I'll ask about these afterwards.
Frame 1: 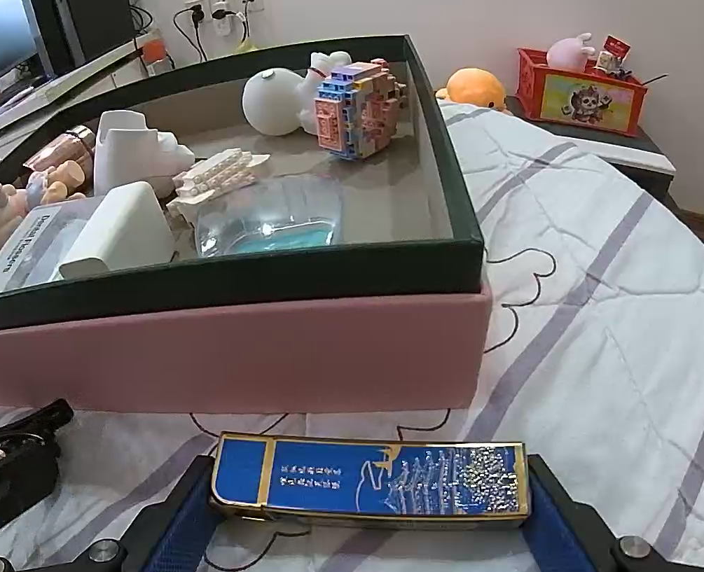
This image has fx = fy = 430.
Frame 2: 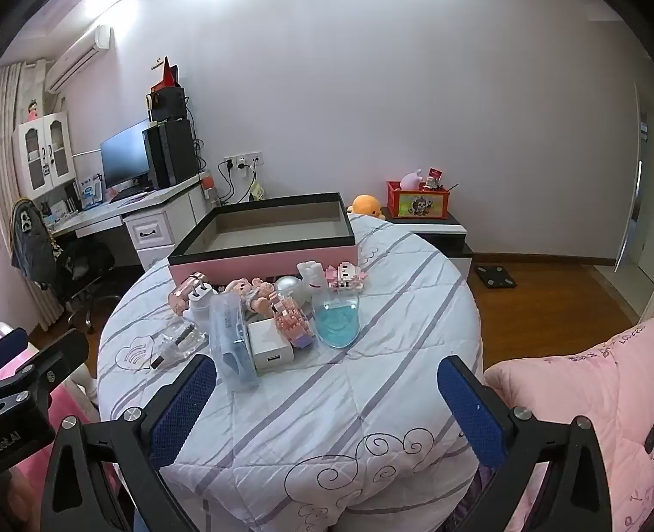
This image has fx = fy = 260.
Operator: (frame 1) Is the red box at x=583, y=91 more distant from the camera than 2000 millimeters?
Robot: No
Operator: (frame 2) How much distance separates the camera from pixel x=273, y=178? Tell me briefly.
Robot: Close to 1525 millimeters.
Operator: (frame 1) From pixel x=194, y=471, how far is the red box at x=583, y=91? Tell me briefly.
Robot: I'd say 1172 millimeters.
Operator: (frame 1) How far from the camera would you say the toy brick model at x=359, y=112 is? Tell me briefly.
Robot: Around 205 millimeters.
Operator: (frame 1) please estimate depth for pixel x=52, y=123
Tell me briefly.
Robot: Pixel x=52, y=123 sits about 268 millimeters away.
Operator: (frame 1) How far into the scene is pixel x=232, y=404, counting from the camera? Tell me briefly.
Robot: Pixel x=232, y=404 sits about 122 millimeters away.
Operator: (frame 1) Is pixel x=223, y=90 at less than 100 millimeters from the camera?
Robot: No
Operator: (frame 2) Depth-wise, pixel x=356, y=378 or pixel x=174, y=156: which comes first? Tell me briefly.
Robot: Looks like pixel x=356, y=378.
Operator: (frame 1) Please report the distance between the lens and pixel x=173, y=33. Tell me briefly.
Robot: The camera is 1140 millimeters from pixel x=173, y=33.
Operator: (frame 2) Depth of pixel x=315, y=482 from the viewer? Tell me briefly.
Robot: Its depth is about 146 millimeters.
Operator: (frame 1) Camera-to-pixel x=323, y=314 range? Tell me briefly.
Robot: Looks like 94 millimeters.
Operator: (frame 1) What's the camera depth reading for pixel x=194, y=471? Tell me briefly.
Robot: 96 millimeters, roughly.
